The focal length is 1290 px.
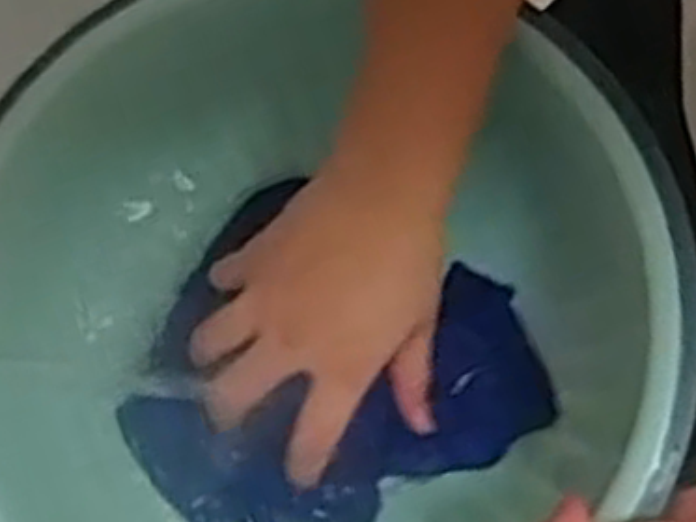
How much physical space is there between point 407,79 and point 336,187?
0.07 meters

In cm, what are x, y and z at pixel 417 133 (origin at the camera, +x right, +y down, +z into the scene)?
(2.9, -5.6, 56.1)

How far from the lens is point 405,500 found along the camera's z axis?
657 millimetres

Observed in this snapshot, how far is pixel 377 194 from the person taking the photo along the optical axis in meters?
0.58

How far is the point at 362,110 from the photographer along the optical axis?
1.896 ft

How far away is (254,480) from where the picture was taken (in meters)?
0.65

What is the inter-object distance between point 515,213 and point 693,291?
12.9 cm

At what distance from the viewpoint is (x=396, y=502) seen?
65.9 cm

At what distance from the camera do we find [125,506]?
64.9 centimetres

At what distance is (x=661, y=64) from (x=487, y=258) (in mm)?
238

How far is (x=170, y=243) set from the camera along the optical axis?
2.260 ft

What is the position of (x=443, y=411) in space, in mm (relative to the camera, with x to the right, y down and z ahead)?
(46, 74, 657)

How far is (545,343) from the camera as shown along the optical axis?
65.2cm

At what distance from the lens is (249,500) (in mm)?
649

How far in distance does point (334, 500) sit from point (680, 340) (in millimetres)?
197

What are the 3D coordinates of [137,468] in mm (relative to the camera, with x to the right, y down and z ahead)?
(-109, 106, 662)

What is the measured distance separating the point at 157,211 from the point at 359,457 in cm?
16.9
